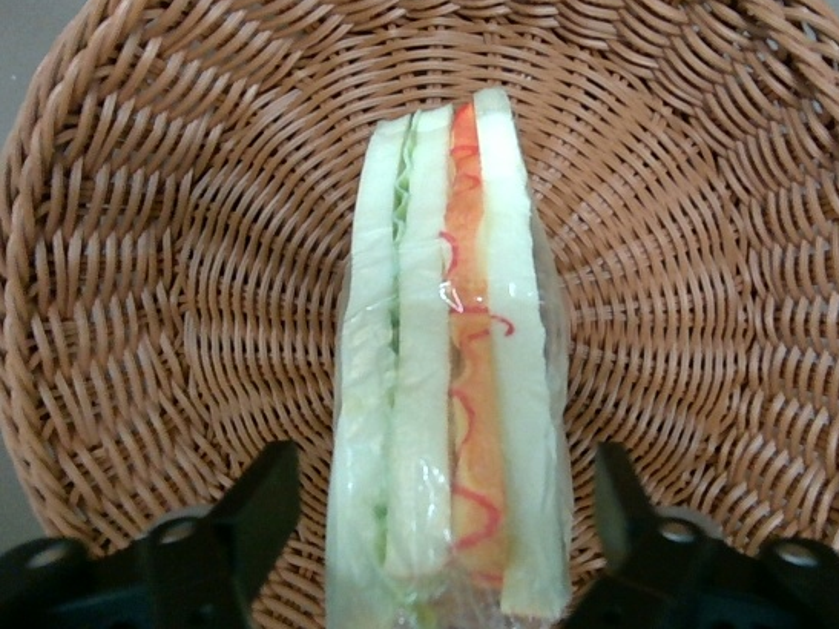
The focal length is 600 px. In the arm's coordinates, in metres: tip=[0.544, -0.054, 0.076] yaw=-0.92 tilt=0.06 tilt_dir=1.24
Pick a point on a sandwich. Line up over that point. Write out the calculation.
Sandwich: pixel (447, 368)
Spot straight below the gripper: (450, 459)
Gap right in the image ~ 0.002 m
Gap up in the image ~ 0.032 m
Image right, in the arm's axes = (cos(yaw), sin(yaw)) = (cos(-0.92), sin(-0.92)) = (0.606, -0.796)
Image up, in the arm's axes = (-sin(yaw), cos(yaw)) = (0.796, 0.606)
Move = gap right * image right + gap up * image up = 0.002 * (0.606, -0.796) + 0.032 * (0.796, 0.606) = (0.027, 0.018) m
Goal = tip + move = (0.544, -0.054) + (0.027, 0.018) = (0.571, -0.036) m
Distance to move = sqrt(0.027**2 + 0.018**2) = 0.032 m
Lined up before the move (within 0.02 m)? 0.032 >= 0.02, so no
